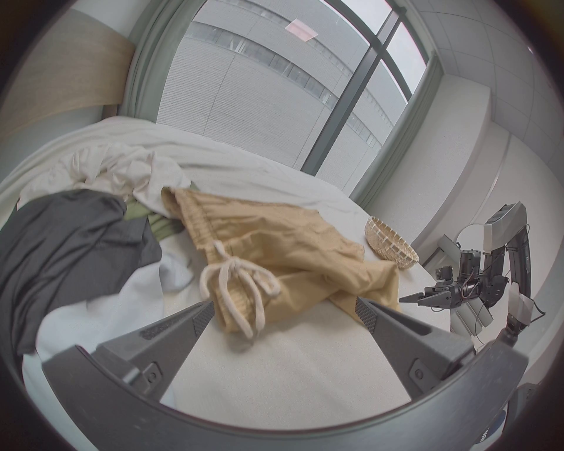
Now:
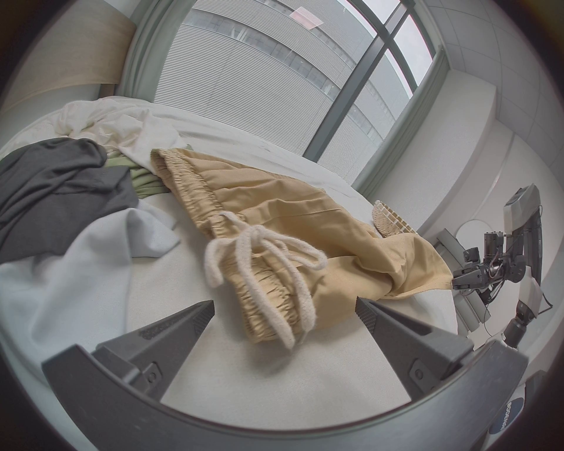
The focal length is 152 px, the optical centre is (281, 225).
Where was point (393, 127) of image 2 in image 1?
[391, 134]
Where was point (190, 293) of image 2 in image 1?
hidden
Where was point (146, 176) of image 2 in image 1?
[160, 221]
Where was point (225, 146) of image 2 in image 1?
[225, 174]
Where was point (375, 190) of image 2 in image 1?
[375, 196]
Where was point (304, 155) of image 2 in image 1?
[303, 167]
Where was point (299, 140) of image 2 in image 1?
[298, 151]
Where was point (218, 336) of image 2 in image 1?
[222, 341]
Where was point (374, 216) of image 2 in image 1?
[366, 233]
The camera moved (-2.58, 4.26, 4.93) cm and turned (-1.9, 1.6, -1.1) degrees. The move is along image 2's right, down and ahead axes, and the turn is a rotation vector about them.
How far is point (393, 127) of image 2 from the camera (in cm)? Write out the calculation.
Same point in image 1: (391, 134)
Lens distortion: too large to triangulate
Estimated depth ≈ 130.3 cm
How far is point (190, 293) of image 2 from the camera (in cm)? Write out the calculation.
Same point in image 1: hidden, so can't triangulate
Estimated depth ≈ 9.5 cm
